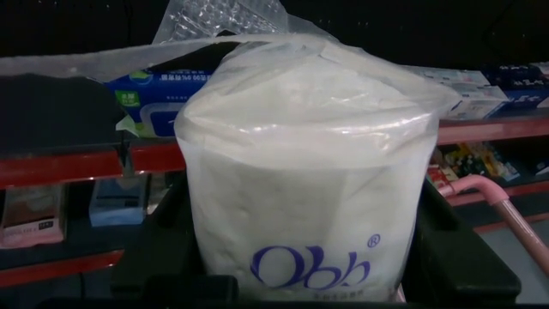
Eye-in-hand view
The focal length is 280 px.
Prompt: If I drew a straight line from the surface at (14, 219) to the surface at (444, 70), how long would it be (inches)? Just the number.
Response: 37.0

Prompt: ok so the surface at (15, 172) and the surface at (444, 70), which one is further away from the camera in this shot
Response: surface at (444, 70)

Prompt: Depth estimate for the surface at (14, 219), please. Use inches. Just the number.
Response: 24.8

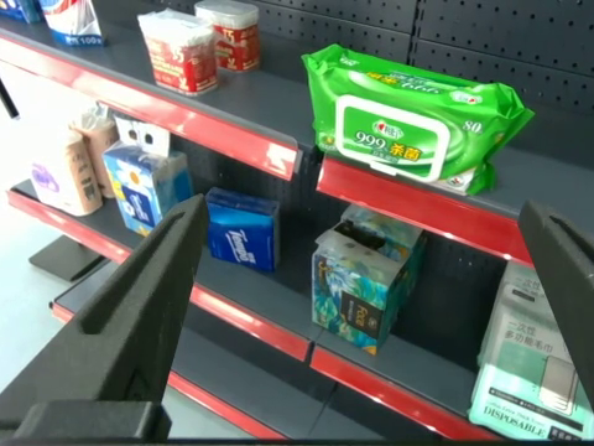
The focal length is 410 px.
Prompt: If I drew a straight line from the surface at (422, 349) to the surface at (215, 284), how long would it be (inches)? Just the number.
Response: 17.0

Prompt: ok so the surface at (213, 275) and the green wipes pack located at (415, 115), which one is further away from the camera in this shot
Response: surface at (213, 275)

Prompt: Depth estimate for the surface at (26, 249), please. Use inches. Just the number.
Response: 85.6

